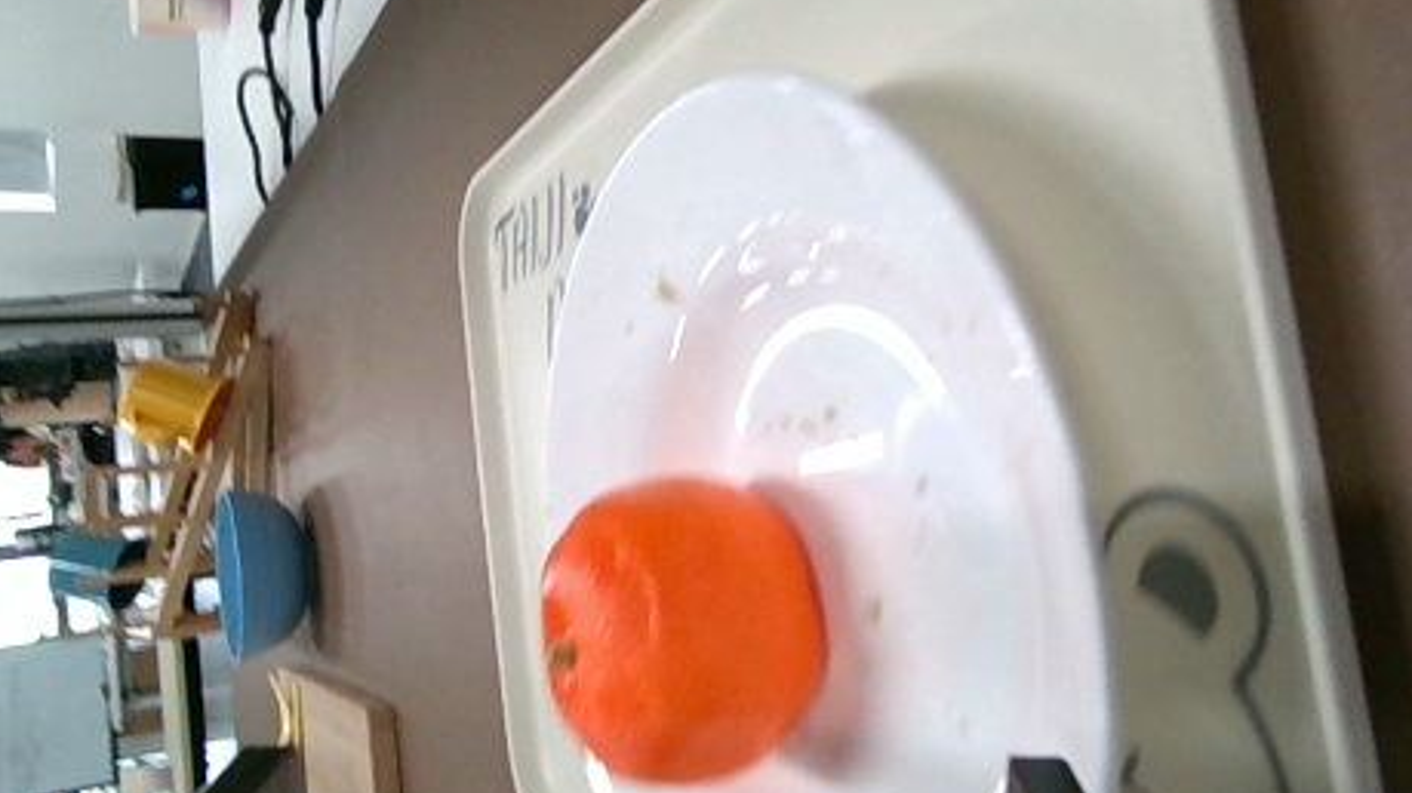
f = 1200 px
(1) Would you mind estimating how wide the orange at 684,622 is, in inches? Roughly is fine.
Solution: 3 in
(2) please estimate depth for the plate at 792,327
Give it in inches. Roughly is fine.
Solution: 12 in
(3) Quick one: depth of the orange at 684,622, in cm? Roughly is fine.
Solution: 27 cm
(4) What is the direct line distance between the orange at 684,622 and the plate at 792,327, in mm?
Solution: 75 mm
